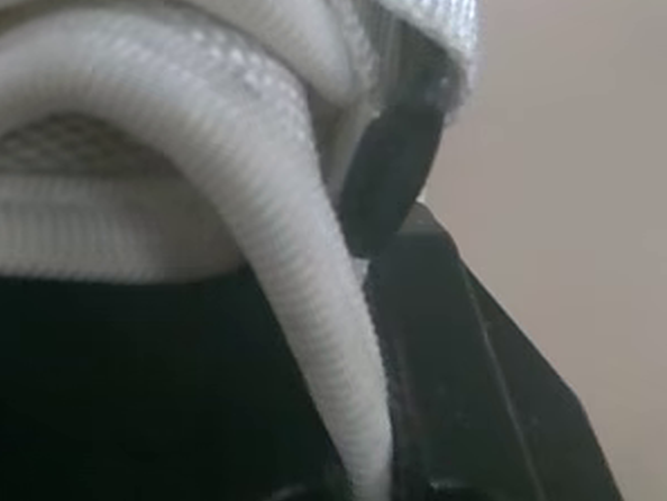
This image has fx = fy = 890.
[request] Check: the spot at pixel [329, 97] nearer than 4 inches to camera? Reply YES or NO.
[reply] YES
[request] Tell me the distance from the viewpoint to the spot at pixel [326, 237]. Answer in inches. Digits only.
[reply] 2.2
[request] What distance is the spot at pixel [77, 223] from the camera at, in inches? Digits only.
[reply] 2.2
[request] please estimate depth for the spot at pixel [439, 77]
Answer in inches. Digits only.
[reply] 2.5
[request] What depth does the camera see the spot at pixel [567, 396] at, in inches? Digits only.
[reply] 2.6
